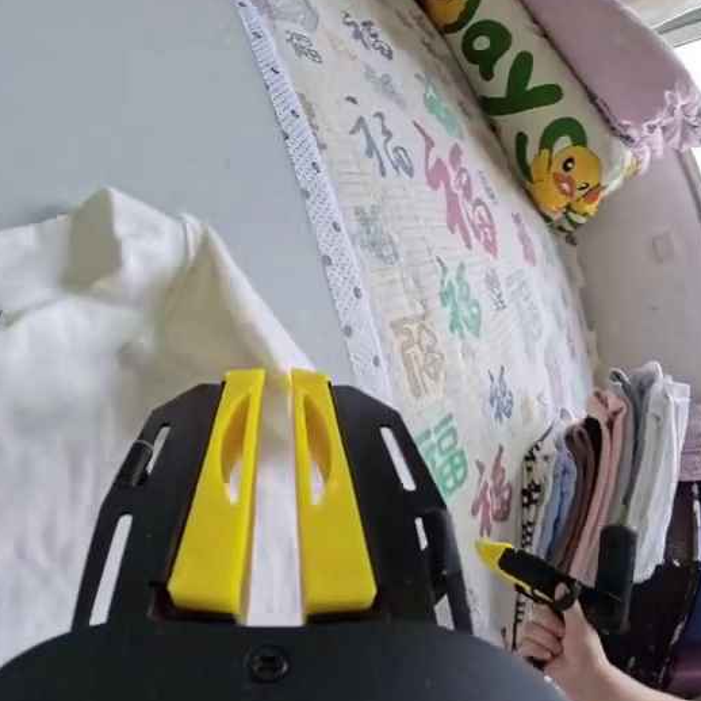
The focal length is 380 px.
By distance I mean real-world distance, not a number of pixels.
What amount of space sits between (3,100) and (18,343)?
160 millimetres

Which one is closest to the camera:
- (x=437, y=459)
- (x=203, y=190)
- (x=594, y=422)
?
(x=203, y=190)

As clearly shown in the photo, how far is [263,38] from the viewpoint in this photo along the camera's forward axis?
30.5 cm

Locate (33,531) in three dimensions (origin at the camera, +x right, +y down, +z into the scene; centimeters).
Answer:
(-13.3, 7.8, 11.3)

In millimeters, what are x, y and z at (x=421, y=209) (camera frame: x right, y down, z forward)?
(85, -162, 423)

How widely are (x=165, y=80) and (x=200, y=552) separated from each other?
30.1 centimetres

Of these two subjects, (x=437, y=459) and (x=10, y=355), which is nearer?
(x=10, y=355)

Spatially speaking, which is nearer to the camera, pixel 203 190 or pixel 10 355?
pixel 10 355

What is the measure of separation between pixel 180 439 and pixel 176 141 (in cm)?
21.9

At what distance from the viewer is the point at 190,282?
183 millimetres

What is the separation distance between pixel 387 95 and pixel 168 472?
1.768 ft

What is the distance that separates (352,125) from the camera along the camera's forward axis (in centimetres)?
37.2

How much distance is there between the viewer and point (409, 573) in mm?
65

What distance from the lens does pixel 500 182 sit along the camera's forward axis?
2.309 ft

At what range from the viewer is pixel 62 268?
144 mm

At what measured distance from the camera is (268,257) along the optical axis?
249 millimetres

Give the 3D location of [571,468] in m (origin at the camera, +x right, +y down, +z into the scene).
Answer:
(0.313, 0.157, 0.472)

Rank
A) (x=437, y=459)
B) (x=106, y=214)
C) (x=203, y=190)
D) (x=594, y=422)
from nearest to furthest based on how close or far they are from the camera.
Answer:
(x=106, y=214) < (x=203, y=190) < (x=437, y=459) < (x=594, y=422)

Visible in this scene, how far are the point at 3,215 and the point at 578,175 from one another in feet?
3.12

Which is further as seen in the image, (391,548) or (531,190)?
(531,190)

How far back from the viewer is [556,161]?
727 millimetres

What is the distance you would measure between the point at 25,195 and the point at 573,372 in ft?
3.25

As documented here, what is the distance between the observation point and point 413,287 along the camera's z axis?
0.37 meters
